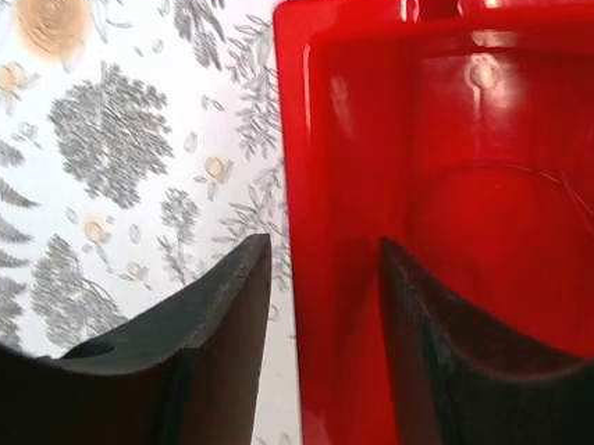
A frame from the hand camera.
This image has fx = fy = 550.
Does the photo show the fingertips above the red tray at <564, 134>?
no

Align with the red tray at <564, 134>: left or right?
right

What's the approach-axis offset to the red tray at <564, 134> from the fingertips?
around 0.037 meters

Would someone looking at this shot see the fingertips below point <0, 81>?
yes

